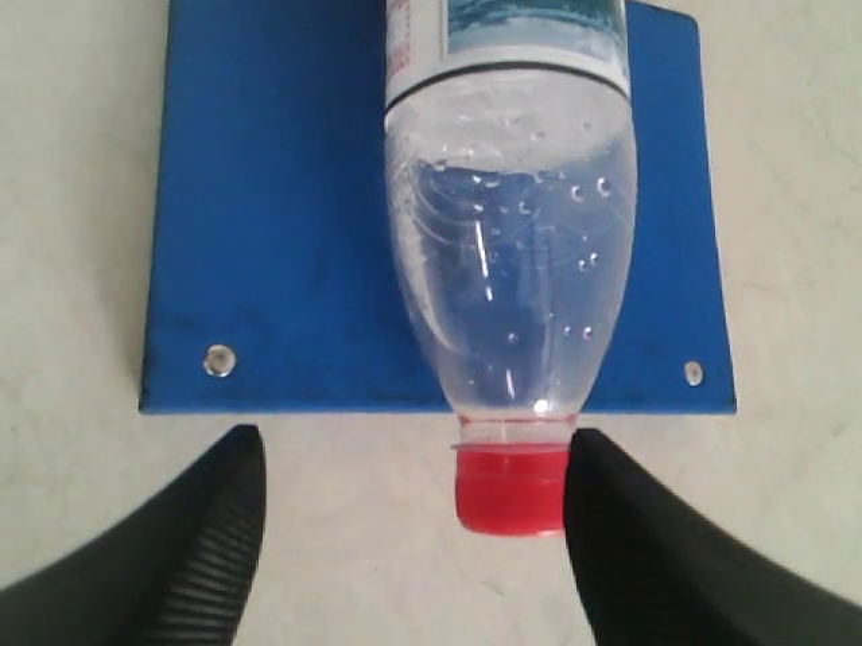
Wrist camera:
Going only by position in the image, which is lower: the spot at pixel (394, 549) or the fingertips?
The spot at pixel (394, 549) is lower in the image.

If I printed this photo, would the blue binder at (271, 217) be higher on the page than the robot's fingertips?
Yes.

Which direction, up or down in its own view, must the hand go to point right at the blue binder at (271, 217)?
In my own camera frame, to point at the blue binder at (271, 217) I have to go up.

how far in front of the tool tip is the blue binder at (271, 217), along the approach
Only counting the approach direction, the blue binder at (271, 217) is forward of the fingertip plane by 7.8 centimetres.

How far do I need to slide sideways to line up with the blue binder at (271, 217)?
Compared with the fingertips, the blue binder at (271, 217) sits off to the side by 4.2 centimetres left.

